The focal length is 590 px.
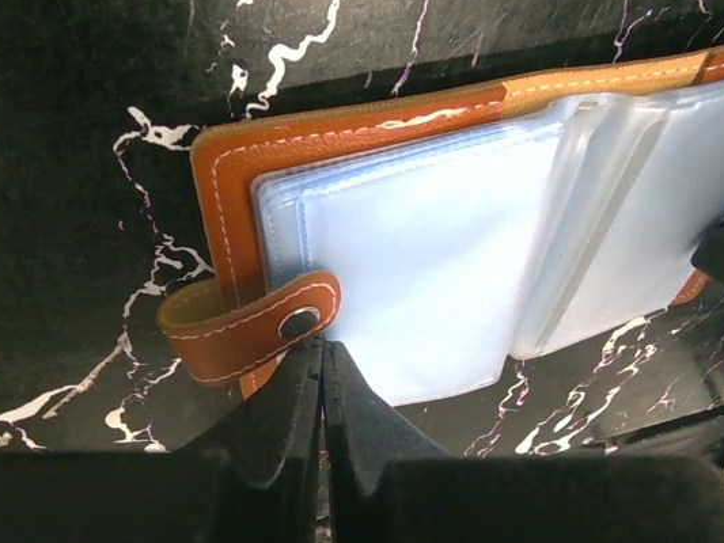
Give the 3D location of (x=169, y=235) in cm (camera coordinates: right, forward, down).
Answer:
(-3.9, 11.5, -0.7)

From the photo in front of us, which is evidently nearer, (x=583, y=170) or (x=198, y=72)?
(x=198, y=72)

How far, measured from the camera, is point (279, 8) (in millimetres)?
91

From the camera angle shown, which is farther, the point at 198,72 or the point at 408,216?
the point at 408,216

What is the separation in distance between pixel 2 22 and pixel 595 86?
102 millimetres

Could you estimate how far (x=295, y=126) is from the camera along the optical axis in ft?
0.330

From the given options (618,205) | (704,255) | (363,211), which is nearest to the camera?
(363,211)

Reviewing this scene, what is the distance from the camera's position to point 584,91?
0.116 m

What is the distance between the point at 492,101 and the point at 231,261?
5.8cm

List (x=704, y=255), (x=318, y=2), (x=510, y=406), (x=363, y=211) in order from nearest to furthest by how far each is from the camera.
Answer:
(x=318, y=2), (x=363, y=211), (x=704, y=255), (x=510, y=406)

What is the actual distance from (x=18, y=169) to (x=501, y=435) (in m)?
0.220

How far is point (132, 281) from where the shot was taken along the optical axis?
12.1 centimetres

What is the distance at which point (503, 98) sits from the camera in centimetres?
11.1

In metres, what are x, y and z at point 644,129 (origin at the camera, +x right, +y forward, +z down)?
(0.059, 0.126, -0.030)

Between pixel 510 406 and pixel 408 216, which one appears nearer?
pixel 408 216

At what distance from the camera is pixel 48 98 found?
0.088 meters

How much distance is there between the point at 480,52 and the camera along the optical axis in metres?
0.110

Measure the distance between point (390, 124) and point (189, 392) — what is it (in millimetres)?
94

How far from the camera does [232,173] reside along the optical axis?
4.01 inches

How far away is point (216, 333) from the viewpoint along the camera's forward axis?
4.54 inches

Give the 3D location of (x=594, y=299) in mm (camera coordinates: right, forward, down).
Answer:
(67, 175, 8)

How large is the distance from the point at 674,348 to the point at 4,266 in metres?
0.247

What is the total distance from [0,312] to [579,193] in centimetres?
12.7
